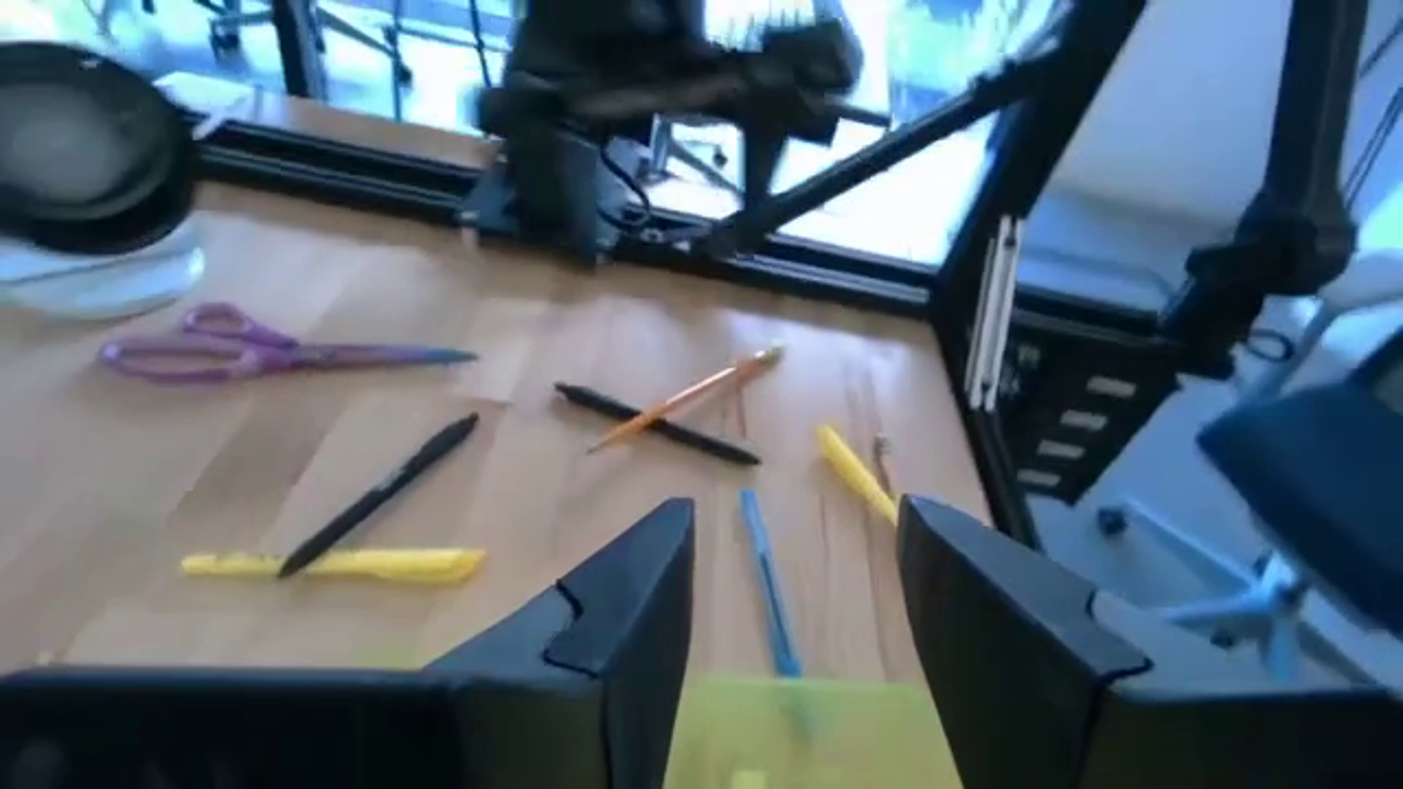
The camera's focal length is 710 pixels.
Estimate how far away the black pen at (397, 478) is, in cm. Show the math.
Actual size ≈ 14.0 cm
Opposite edges: (279, 574), (476, 416)
Apparent size = √((476 - 279)² + (574 - 416)²) = 253 px
Depth = focal length · actual size / apparent size = 710 · 14.0 / 253 = 39.3 cm
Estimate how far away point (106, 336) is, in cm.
43.9
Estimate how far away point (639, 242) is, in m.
0.612
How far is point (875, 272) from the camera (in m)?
0.666
